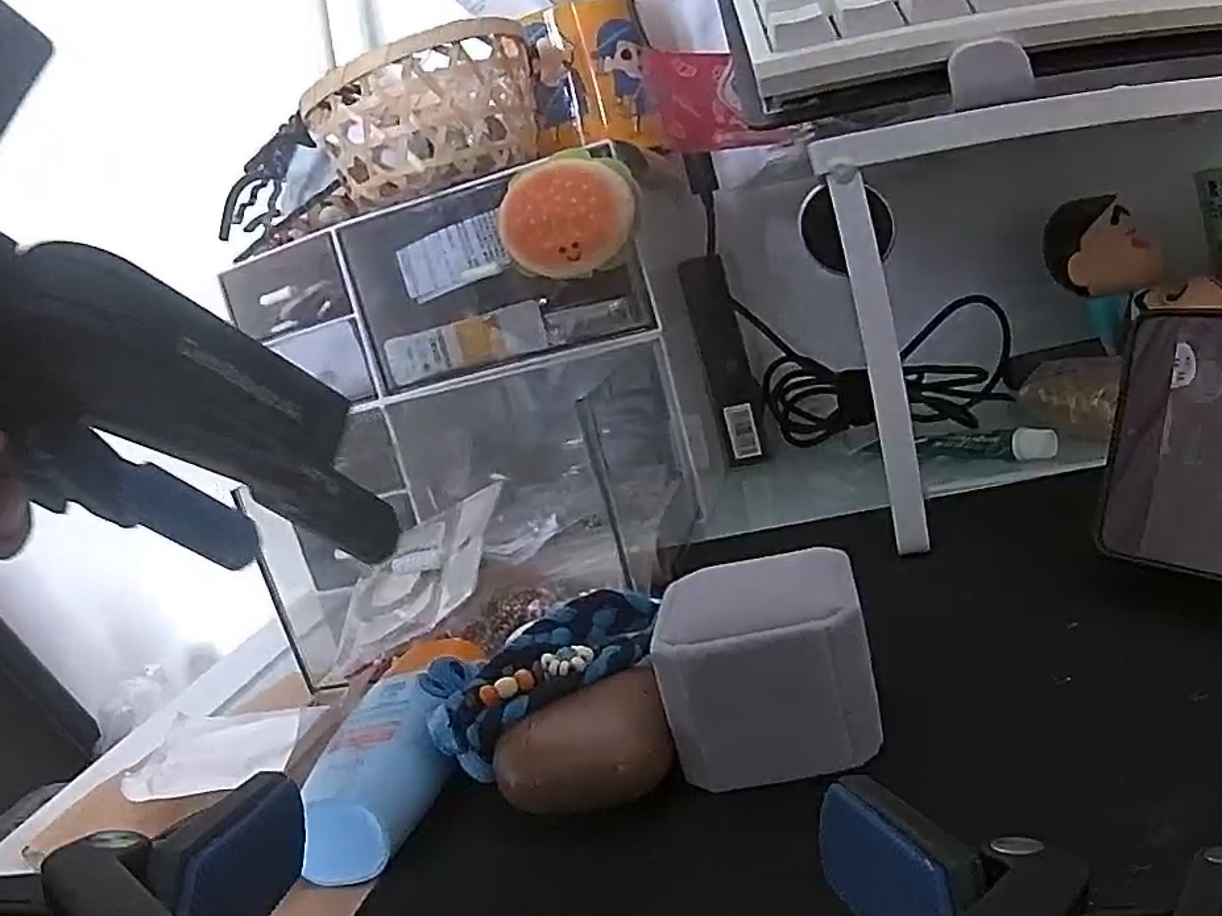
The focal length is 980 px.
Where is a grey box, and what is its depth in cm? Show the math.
Pixel: (762, 645)
Endpoints: (660, 690), (867, 652)
Apparent size = √((867 − 660)² + (690 − 652)²) = 210 px
Real size ≈ 4.8 cm
Distance = focal length × real size / apparent size = 980 × 4.8 / 210 = 22.4 cm
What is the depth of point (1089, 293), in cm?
46.0
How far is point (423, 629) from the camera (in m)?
0.351
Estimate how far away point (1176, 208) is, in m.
0.472
